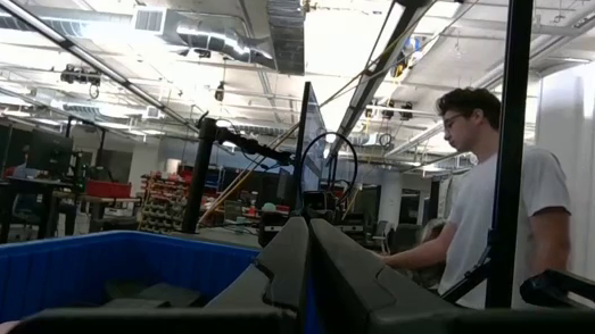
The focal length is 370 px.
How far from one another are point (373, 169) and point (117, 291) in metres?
5.024

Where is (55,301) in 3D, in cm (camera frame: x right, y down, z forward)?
(-32.7, 18.2, 47.3)

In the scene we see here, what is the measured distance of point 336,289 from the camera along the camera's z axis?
0.251ft

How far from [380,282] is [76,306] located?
590 millimetres

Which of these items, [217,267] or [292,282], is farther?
[217,267]

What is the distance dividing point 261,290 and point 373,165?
5.493 meters

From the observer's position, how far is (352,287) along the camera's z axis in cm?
6.7

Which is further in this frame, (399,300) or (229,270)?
(229,270)

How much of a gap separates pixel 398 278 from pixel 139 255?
26.77 inches

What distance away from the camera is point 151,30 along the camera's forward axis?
11.155ft

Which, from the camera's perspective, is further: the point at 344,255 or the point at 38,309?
the point at 38,309

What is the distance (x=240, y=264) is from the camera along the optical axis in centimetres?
63.2

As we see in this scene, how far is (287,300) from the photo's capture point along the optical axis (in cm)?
6.0

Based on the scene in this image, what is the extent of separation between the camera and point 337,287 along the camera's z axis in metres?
0.075

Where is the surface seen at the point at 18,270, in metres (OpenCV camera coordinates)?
(-0.330, 0.123, 0.412)

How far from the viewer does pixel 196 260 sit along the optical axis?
64.2 centimetres

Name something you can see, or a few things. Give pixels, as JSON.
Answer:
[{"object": "white shirt", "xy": [471, 219]}]

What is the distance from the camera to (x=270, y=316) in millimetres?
35
